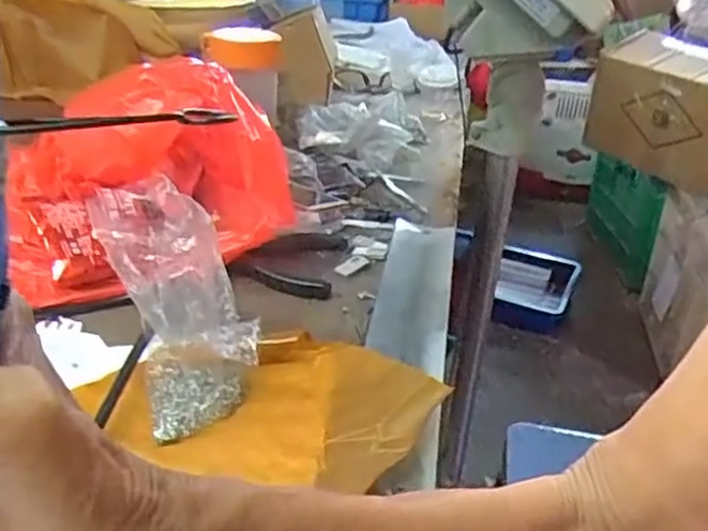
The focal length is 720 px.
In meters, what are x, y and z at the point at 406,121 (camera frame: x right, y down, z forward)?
(0.064, -0.176, 0.881)

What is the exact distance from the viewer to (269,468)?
0.373m

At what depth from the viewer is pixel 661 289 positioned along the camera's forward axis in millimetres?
1780

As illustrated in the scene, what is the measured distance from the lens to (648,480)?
0.252 m

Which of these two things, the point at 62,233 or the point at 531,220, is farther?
the point at 531,220

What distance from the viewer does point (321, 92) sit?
0.936 m

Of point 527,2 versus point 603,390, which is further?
point 603,390

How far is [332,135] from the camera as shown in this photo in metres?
0.808

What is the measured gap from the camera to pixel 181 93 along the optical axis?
1.863 feet

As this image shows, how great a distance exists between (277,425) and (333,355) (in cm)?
5.4

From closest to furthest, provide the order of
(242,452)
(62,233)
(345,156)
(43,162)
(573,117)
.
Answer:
(242,452) → (62,233) → (43,162) → (345,156) → (573,117)

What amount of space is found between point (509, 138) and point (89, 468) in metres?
0.705

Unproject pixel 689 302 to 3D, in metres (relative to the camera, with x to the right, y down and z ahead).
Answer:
(0.723, 0.080, 1.555)

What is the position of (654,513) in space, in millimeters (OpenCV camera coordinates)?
(107, 88, 256)

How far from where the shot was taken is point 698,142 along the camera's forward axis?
5.579 feet

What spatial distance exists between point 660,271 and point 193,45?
1.367m

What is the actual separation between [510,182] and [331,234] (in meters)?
0.316

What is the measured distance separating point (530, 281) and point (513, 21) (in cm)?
139.0

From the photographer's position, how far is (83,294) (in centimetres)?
51.4

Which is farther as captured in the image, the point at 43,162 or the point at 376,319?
the point at 43,162

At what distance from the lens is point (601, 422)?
1.623 m

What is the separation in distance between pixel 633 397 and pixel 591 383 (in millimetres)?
96

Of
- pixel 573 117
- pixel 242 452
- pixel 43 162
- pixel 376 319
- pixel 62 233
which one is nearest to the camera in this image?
pixel 242 452
